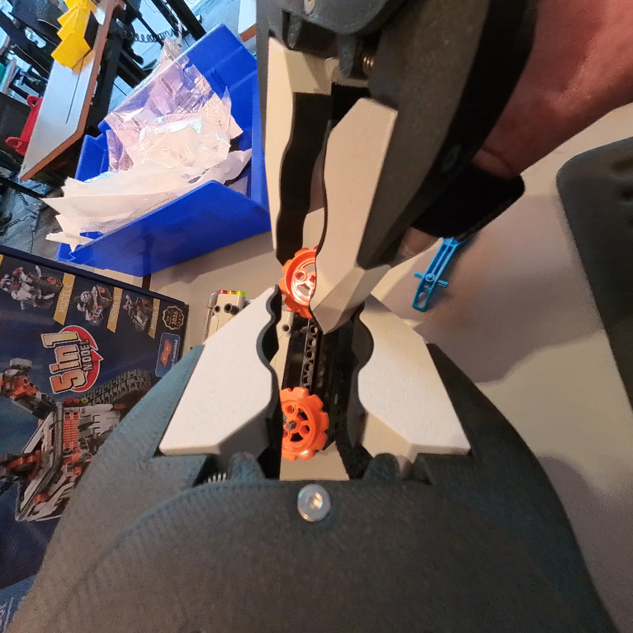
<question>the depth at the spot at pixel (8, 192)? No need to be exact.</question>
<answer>431 cm</answer>
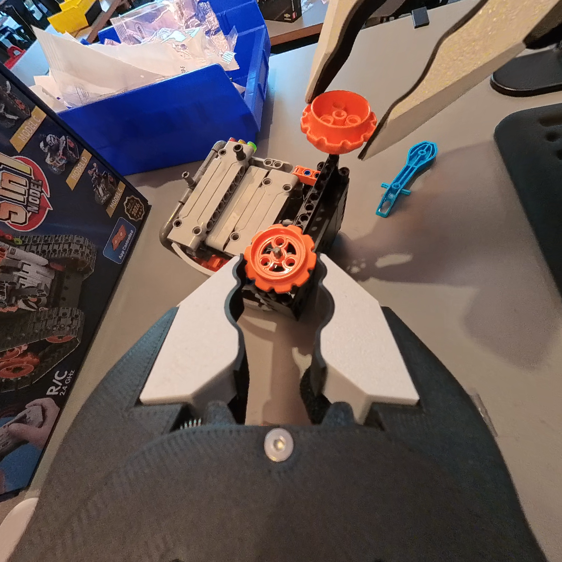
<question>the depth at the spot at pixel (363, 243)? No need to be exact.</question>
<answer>22 cm</answer>
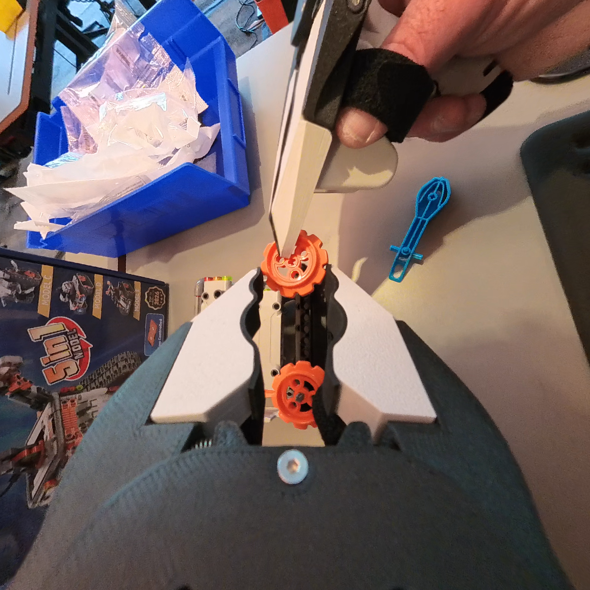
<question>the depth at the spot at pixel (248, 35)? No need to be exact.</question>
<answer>169 cm</answer>
